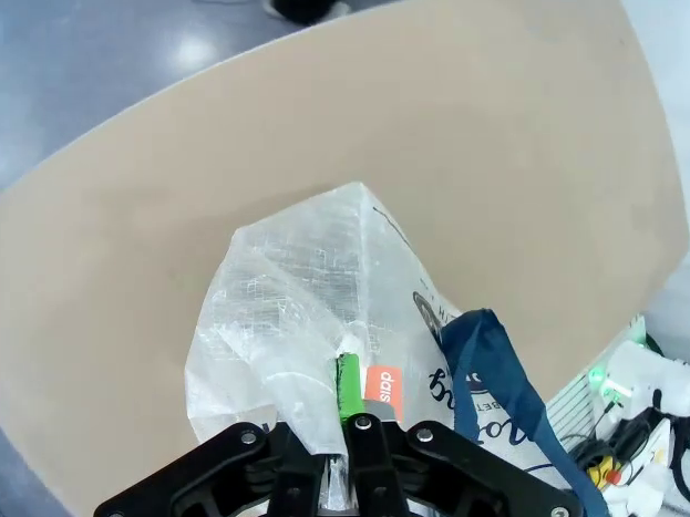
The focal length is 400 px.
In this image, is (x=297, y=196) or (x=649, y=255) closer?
(x=297, y=196)

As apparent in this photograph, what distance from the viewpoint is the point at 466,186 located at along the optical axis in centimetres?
44.6

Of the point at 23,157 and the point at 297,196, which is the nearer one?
the point at 297,196

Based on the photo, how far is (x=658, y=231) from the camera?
573 millimetres

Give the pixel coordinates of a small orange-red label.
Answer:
(382, 390)

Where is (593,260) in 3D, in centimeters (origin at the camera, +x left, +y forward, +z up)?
(-37.2, 52.5, -0.2)

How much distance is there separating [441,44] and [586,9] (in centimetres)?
36.4

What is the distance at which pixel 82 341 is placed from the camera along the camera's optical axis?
34.5cm

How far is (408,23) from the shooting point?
1.298 ft

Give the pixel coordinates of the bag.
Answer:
[302,312]

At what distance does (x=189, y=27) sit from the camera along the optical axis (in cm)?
103.6

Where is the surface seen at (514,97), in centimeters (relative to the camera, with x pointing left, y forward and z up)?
(-21.7, 45.5, 20.5)

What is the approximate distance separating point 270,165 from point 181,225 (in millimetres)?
107

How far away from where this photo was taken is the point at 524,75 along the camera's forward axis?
0.460 m

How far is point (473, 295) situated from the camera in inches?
18.48

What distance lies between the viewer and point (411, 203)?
43.0 centimetres

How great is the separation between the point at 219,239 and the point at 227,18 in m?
1.033

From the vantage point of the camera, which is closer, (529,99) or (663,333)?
(529,99)

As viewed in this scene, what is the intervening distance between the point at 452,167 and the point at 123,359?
41.2cm
